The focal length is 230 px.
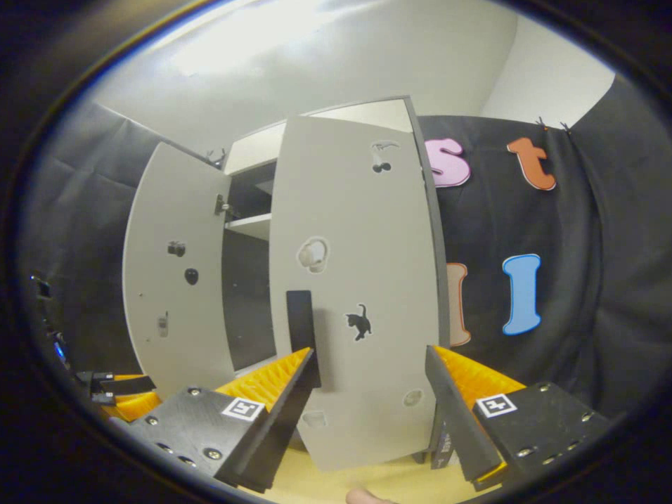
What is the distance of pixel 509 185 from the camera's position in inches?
24.13

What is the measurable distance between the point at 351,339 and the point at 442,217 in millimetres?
581

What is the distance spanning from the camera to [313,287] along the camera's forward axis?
0.31 m

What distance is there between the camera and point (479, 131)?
669mm

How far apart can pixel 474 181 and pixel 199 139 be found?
2.54 m

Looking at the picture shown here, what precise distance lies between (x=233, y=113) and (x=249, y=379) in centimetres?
236.8

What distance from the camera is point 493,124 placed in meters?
0.65

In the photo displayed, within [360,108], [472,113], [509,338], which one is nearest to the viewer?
[360,108]

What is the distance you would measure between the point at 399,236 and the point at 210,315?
0.46 meters

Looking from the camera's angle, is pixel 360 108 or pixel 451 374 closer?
pixel 451 374

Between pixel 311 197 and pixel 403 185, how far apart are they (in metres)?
0.16

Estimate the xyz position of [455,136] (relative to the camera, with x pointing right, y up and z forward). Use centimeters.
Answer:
(45.8, 53.8, 70.0)

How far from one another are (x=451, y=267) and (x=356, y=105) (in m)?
0.64

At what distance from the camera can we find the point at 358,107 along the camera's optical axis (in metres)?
0.49

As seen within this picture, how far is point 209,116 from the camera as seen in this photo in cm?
154.6

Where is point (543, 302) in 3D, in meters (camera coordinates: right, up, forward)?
(0.724, -0.204, 0.529)

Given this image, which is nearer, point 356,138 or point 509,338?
point 356,138

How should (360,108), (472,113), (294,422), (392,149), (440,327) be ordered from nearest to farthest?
(294,422), (440,327), (392,149), (360,108), (472,113)

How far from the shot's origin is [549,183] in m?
0.55

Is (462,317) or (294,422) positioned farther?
(462,317)

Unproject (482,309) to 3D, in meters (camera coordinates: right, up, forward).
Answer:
(0.480, -0.219, 0.612)

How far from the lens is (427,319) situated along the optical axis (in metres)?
0.33

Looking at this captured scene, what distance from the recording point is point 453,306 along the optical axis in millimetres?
646
